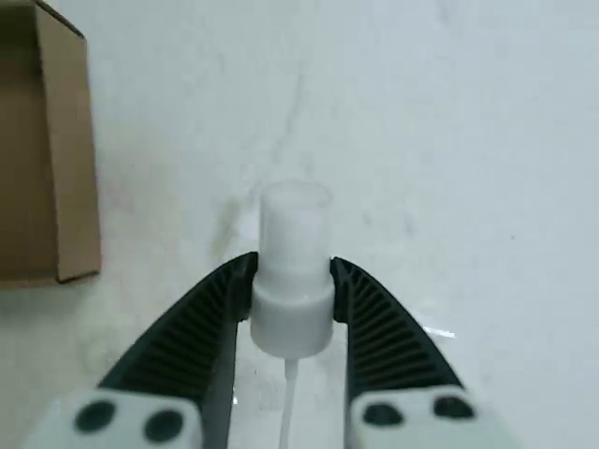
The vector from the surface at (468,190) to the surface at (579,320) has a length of 0.116 meters.
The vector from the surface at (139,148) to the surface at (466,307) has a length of 0.244 meters.
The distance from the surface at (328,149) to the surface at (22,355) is 0.246 meters.
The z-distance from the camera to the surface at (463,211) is 0.286 meters.
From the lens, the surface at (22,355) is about 0.281 meters away.
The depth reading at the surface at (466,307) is 0.286 meters.
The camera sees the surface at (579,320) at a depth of 0.287 meters.
